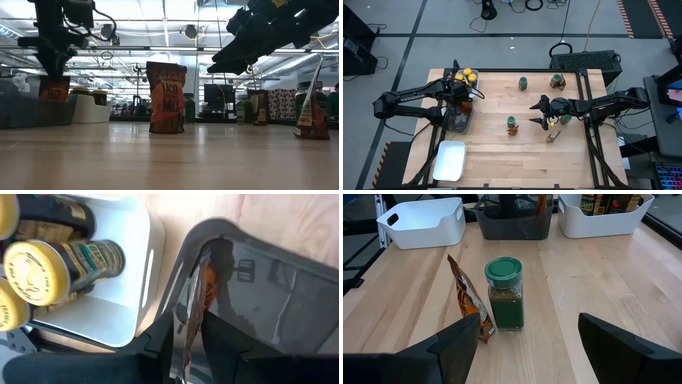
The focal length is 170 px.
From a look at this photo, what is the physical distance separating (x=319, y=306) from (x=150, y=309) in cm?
20.1

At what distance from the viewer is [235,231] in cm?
12.6

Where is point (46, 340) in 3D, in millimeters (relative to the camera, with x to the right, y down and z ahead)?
(-217, 87, 296)

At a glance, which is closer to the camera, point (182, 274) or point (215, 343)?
point (215, 343)

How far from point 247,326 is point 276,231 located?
0.376 ft

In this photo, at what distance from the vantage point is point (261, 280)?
196 millimetres

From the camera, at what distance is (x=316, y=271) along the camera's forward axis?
0.180 metres

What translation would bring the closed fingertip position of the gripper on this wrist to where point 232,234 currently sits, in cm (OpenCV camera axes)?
(3.6, -6.1, 1.6)

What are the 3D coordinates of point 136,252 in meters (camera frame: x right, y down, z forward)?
(-0.044, -0.048, 0.217)

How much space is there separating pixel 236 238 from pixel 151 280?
0.103m

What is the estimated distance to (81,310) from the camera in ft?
0.681

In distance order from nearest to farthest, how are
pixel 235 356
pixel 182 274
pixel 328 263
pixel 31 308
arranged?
1. pixel 235 356
2. pixel 182 274
3. pixel 31 308
4. pixel 328 263

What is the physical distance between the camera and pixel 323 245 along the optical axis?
6.88 inches

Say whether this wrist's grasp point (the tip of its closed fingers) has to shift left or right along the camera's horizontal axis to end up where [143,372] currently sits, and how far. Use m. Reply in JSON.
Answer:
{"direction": "left", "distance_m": 0.017}

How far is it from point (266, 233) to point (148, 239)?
13.2 cm

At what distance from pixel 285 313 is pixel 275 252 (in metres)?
0.095

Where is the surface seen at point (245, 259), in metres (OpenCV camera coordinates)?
(0.085, -0.036, 0.194)

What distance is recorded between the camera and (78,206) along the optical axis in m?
0.190

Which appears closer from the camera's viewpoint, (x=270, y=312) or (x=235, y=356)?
(x=235, y=356)

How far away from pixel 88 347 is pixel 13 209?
221 millimetres

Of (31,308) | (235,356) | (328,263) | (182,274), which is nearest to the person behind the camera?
(235,356)

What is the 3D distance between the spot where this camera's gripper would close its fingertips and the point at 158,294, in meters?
0.123

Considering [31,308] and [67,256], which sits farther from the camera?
[31,308]

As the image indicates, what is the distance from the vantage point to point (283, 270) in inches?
7.43

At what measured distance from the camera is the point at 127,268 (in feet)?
0.738

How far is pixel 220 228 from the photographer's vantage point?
12.3cm

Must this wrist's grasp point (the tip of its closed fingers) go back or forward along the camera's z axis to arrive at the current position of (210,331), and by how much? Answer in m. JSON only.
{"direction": "back", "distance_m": 0.023}
